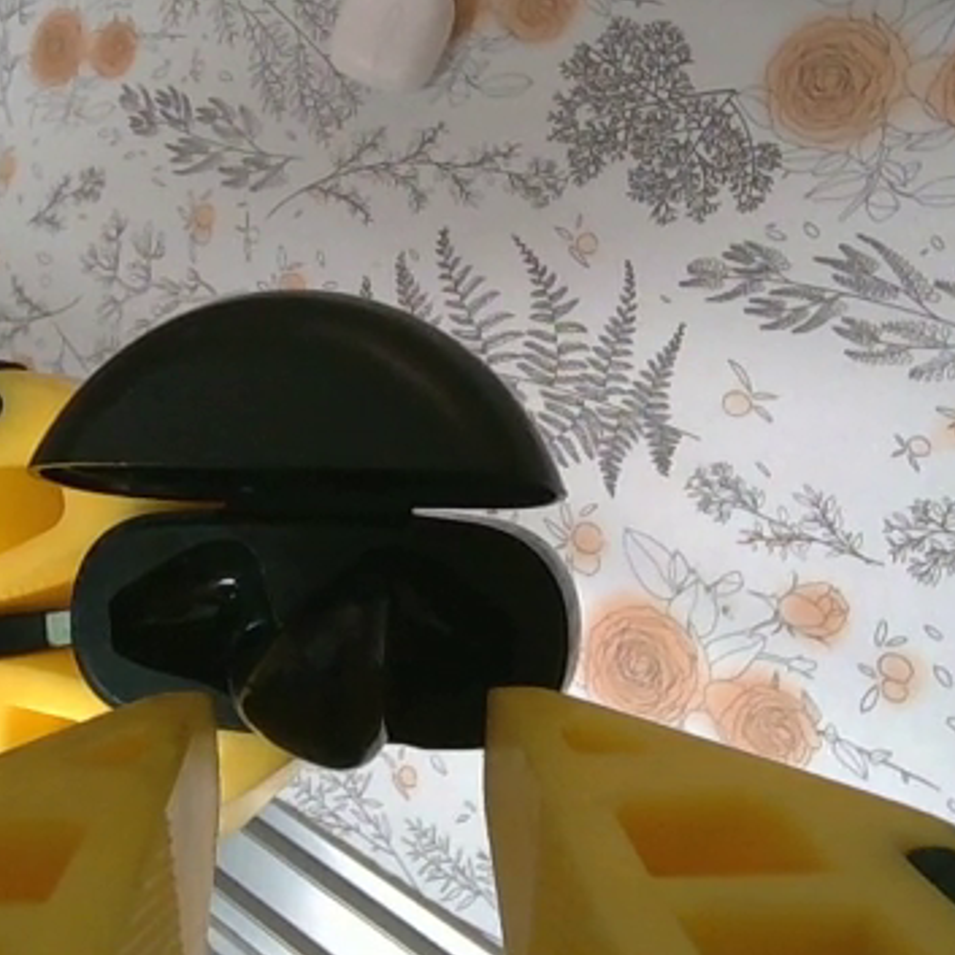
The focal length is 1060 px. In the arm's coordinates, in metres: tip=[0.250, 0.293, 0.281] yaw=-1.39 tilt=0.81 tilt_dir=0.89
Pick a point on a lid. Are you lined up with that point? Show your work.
Lid: pixel (261, 401)
Going straight down, the gripper lands at: (351, 737)
Gap right in the image ≈ -0.001 m
Gap up in the image ≈ 0.030 m
Image right, in the arm's axes = (cos(yaw), sin(yaw)) = (cos(-1.39), sin(-1.39)) = (0.180, -0.984)
Image up, in the arm's axes = (-sin(yaw), cos(yaw)) = (0.984, 0.180)
Move = gap right * image right + gap up * image up = -0.001 * (0.180, -0.984) + 0.030 * (0.984, 0.180) = (0.029, 0.006) m
New position = tip + move = (0.250, 0.293) + (0.029, 0.006) = (0.279, 0.299) m
Length of the move = sqrt(0.029^2 + 0.006^2) = 0.030 m
Lined up (within 0.02 m)? 0.030 >= 0.02, so no
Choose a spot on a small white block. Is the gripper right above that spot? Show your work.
Small white block: pixel (399, 12)
Going straight down, the gripper lands at: (351, 737)
Gap right in the image ≈ -0.133 m (measured parallel to the ground, though from here the point appears right of the landing spot)
Gap up in the image ≈ 0.195 m
Image right, in the arm's axes = (cos(yaw), sin(yaw)) = (cos(-1.39), sin(-1.39)) = (0.180, -0.984)
Image up, in the arm's axes = (-sin(yaw), cos(yaw)) = (0.984, 0.180)
Move = gap right * image right + gap up * image up = -0.133 * (0.180, -0.984) + 0.195 * (0.984, 0.180) = (0.168, 0.166) m
New position = tip + move = (0.250, 0.293) + (0.168, 0.166) = (0.418, 0.459) m
Length of the move = sqrt(0.168^2 + 0.166^2) = 0.236 m
Lined up (within 0.02 m)? 0.236 >= 0.02, so no
